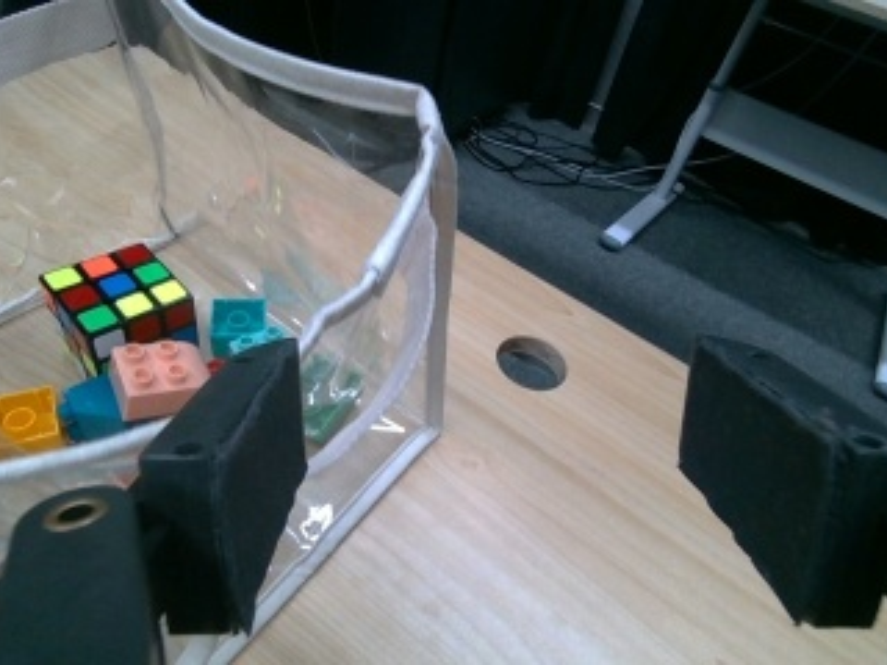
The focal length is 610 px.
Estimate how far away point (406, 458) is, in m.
0.34
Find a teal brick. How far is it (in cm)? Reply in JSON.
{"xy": [242, 325], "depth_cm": 35.8}
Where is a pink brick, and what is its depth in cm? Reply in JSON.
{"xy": [162, 375], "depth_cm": 29.4}
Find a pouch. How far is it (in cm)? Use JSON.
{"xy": [411, 209], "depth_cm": 16.3}
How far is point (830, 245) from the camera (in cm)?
192.6
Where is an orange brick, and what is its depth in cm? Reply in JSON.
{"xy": [20, 417], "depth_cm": 29.4}
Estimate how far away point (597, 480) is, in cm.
35.9
